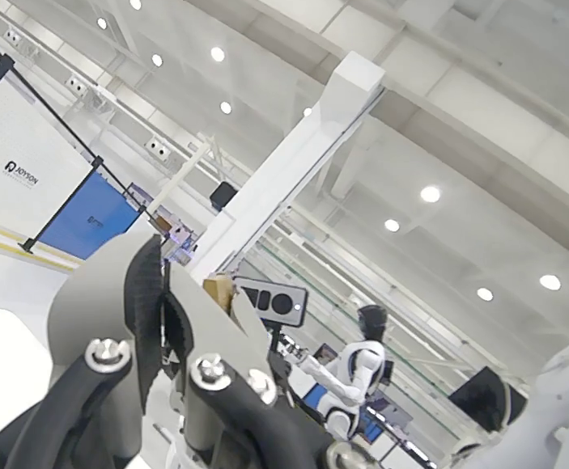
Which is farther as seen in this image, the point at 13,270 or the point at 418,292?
the point at 418,292

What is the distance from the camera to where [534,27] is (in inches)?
261.13

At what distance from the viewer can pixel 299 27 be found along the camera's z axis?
7133 mm

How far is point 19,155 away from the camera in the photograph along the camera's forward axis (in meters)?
2.515

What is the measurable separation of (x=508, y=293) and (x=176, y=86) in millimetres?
7977

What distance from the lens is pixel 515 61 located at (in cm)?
712.0

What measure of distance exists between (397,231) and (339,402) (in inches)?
274.91

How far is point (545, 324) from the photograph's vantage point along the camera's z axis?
868.4 centimetres

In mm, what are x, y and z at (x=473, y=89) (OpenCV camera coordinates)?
(2870, -2232, 7048)

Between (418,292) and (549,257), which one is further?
(418,292)

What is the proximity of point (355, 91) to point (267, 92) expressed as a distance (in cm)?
236.5

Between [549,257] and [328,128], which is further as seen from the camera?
[549,257]

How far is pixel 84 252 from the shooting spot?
412.8 centimetres

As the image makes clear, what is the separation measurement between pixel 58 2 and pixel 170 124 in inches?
147.84

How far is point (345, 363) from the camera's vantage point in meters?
2.475

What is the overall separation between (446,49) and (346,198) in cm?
323.8

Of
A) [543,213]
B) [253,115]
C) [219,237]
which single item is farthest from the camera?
[253,115]

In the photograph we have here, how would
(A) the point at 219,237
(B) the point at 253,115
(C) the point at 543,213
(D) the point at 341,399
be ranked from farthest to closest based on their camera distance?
1. (B) the point at 253,115
2. (C) the point at 543,213
3. (A) the point at 219,237
4. (D) the point at 341,399

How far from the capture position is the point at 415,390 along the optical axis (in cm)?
787.8

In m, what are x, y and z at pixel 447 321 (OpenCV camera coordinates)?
(3.320, 1.822, 8.945)

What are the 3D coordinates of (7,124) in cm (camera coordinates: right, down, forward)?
(-181.7, -76.9, 227.7)

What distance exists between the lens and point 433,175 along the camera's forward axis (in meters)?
8.100

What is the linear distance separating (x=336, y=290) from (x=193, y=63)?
565.2 centimetres
